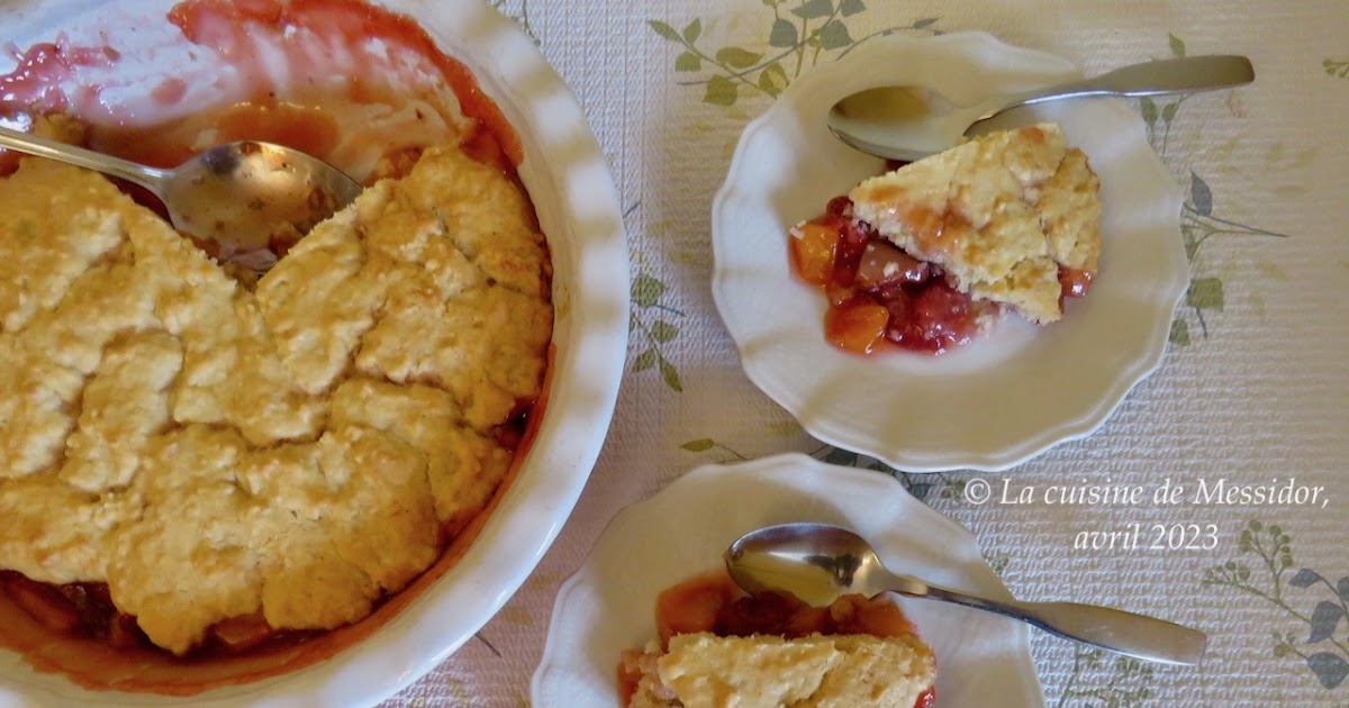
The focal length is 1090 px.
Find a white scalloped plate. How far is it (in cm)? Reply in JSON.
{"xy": [996, 369], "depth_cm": 40.2}
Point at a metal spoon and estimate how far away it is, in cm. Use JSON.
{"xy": [862, 572], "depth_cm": 36.9}
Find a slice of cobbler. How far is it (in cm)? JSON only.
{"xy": [956, 242], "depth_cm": 40.6}
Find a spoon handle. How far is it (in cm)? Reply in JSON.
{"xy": [1097, 626], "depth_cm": 36.4}
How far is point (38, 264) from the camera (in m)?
0.34
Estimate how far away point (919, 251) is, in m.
0.41
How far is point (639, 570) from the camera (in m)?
0.37
